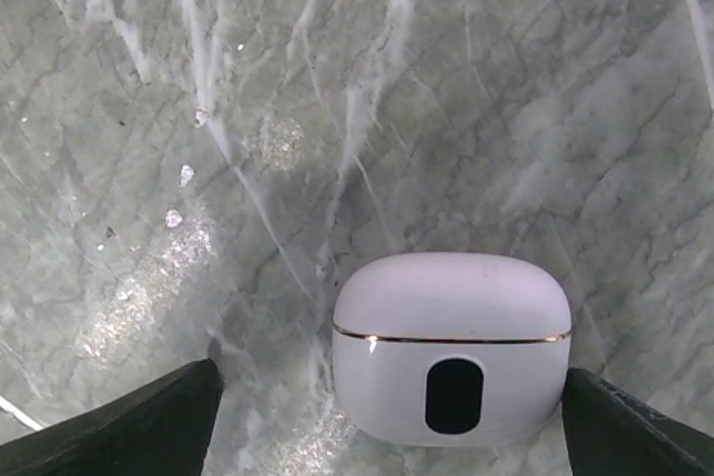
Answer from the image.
**Can the camera see the closed white charging case right now? Return a boolean.**
true

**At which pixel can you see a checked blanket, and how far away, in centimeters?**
not in view

